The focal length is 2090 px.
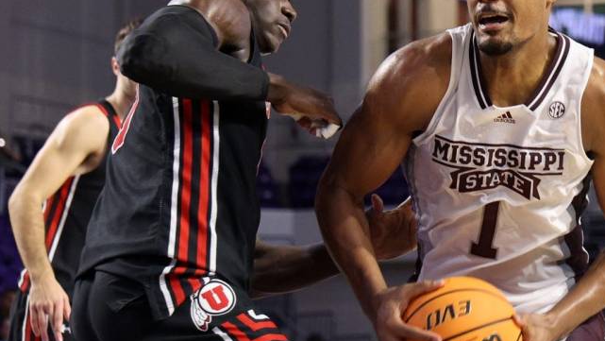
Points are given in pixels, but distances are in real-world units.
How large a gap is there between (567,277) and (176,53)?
1.73 m

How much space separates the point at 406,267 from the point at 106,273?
2124 centimetres

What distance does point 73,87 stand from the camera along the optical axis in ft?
98.9

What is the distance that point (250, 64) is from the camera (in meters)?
6.00

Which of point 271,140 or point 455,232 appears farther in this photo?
point 271,140

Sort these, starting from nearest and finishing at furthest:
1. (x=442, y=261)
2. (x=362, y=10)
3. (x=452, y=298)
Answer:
(x=452, y=298) < (x=442, y=261) < (x=362, y=10)

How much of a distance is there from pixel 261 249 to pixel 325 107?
1219 millimetres

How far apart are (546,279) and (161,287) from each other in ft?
4.67

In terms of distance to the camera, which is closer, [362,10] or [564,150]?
[564,150]

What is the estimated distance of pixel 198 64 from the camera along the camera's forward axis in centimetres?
554

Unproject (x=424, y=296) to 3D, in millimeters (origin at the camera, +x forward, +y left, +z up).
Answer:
(5670, -331, -341)

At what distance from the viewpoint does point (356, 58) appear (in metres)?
30.6

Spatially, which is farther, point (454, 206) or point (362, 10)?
point (362, 10)

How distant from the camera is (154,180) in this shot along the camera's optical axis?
5.85 m

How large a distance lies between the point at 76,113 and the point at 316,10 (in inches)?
886

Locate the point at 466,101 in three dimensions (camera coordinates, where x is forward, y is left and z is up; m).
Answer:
(6.31, -0.50, 0.21)

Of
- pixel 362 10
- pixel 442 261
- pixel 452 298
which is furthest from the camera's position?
pixel 362 10

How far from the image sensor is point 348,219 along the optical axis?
643 cm

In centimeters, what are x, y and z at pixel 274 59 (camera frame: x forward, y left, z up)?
(3118, 42, 166)

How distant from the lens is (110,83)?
103 feet

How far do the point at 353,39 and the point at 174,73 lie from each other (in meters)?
25.2

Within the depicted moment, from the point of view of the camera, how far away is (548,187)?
20.7 ft

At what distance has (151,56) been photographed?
546cm
